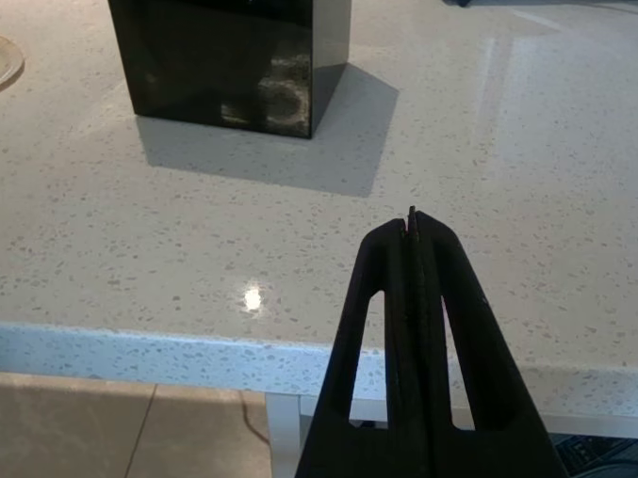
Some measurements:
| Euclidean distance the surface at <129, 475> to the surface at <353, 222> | 1041 millimeters |
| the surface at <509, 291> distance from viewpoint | 309 millimeters |
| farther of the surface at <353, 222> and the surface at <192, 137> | The surface at <192, 137> |
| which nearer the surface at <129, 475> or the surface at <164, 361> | The surface at <164, 361> |
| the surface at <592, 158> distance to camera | 399 millimeters |
